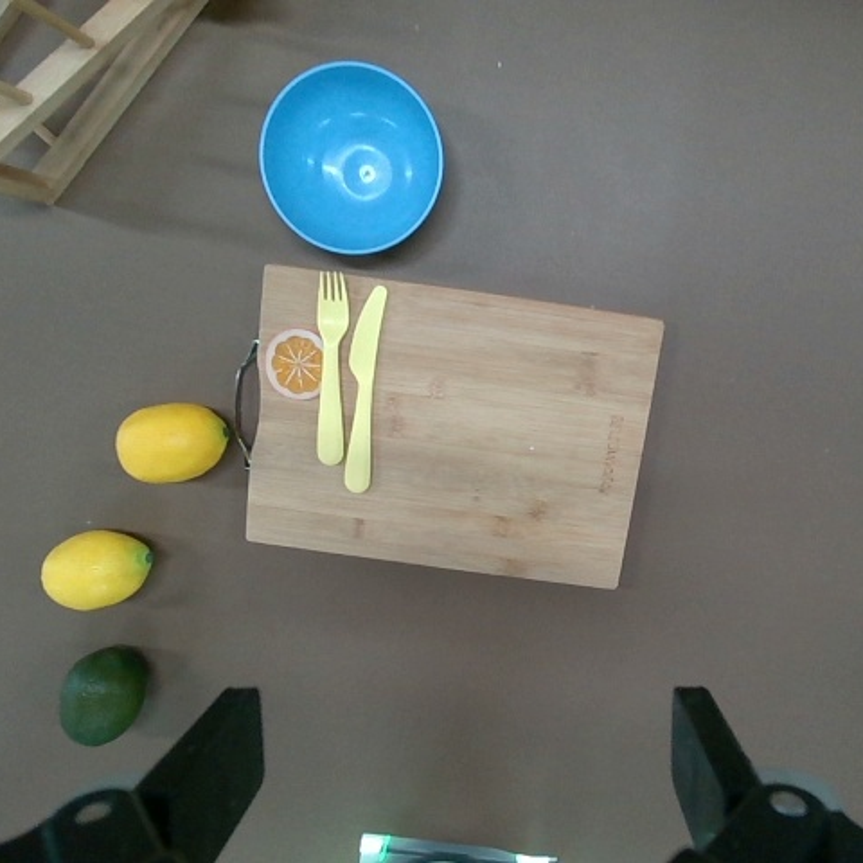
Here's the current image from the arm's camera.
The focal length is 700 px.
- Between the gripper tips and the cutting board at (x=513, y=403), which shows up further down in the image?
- the gripper tips
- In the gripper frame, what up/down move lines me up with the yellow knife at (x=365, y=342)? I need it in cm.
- up 10.5 cm
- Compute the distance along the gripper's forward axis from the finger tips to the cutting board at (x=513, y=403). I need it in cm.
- 42.9 cm
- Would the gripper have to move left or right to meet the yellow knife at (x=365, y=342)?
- left
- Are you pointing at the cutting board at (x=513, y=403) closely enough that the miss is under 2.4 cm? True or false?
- false
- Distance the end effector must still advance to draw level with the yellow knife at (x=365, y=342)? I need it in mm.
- 418 mm
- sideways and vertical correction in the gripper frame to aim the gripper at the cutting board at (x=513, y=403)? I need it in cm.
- right 1.0 cm; up 5.5 cm
